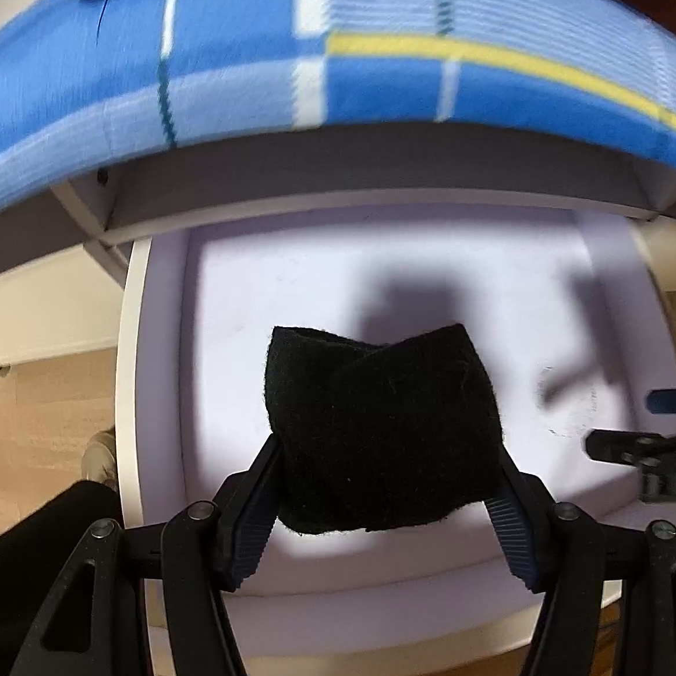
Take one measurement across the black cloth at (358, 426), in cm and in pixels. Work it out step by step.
Physical size ≈ 6.1 cm
Edges: (273, 431), (499, 419)
Size in the image = √((499 − 273)² + (431 − 419)²) = 226 px
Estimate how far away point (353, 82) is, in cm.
7.5
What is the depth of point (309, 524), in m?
0.093
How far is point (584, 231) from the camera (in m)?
0.342
